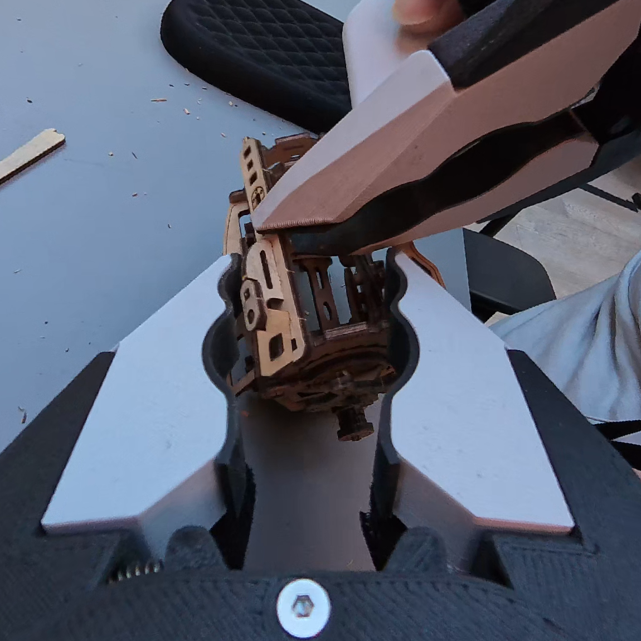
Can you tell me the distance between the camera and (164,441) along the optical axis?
0.07 metres

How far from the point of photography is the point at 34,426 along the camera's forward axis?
0.255ft

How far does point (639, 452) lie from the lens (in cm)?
21.5

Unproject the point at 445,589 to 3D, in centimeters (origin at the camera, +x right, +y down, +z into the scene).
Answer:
(1.4, 3.1, 5.3)

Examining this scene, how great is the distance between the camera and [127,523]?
0.06 metres

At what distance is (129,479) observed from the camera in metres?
0.07

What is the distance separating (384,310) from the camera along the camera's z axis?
0.435ft

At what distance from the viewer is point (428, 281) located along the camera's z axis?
0.378 ft

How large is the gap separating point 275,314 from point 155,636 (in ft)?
0.26

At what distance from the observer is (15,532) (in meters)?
0.06

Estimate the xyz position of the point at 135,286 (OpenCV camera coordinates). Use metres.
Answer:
(-0.075, -0.014, 0.181)

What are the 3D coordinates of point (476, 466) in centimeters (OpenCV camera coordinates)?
(2.4, 2.2, 7.1)

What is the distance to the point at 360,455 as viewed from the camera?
0.598 feet
